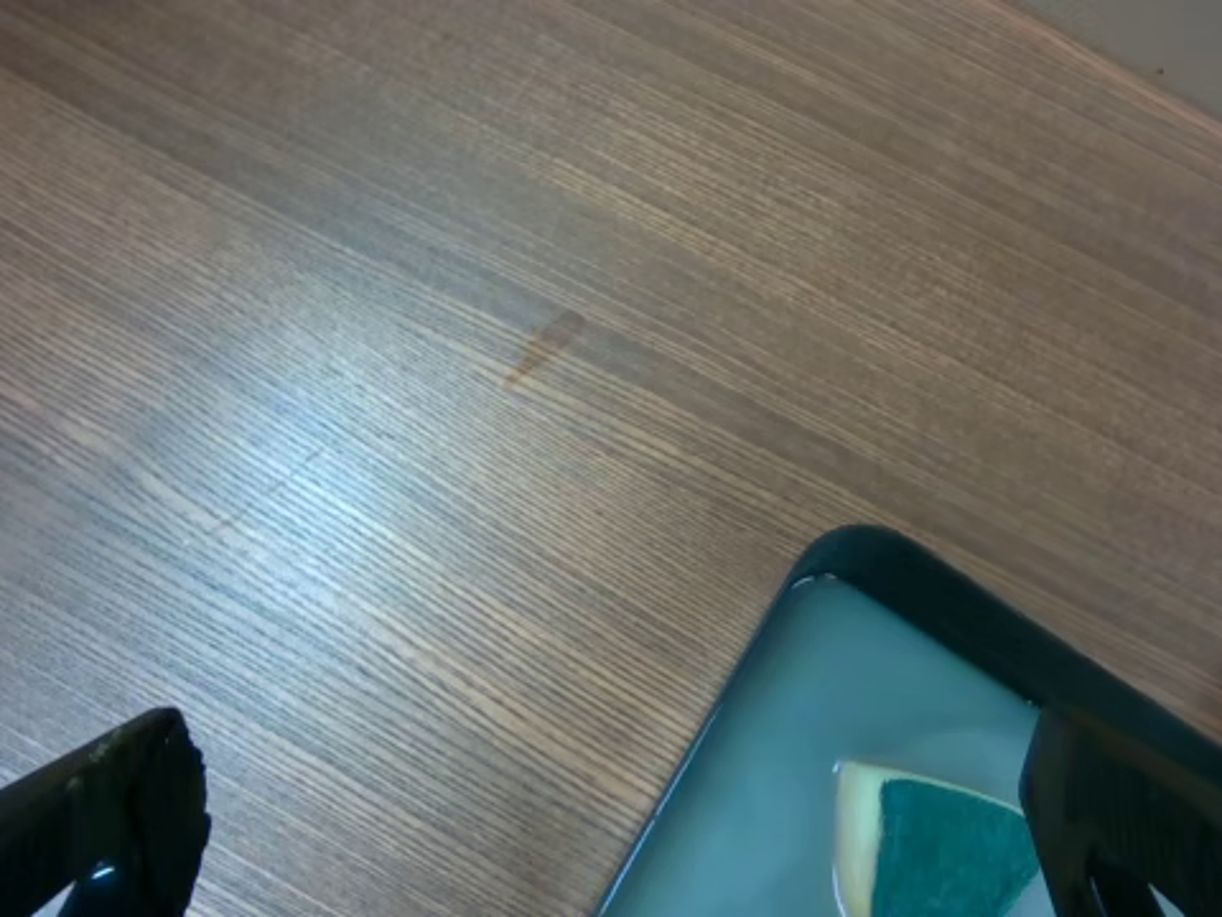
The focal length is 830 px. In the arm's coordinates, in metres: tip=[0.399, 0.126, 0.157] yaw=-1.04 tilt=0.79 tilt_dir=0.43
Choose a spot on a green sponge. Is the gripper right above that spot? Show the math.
Green sponge: at (933, 849)
Going straight down, the gripper lands at: (557, 746)
Offset right in the image ~ 0.103 m
Offset up in the image ~ -0.027 m
Image right, in the arm's axes = (cos(yaw), sin(yaw)) = (cos(-1.04), sin(-1.04)) = (0.506, -0.862)
Image up, in the arm's axes = (-sin(yaw), cos(yaw)) = (0.862, 0.506)
Move = offset right * image right + offset up * image up = 0.103 * (0.506, -0.862) + (-0.027) * (0.862, 0.506) = (0.029, -0.102) m
Target = tip + move = (0.399, 0.126) + (0.029, -0.102) = (0.428, 0.024) m
Distance to move = sqrt(0.029**2 + (-0.102)**2) = 0.106 m
Lined up (within 0.02 m)? 0.106 >= 0.02, so no
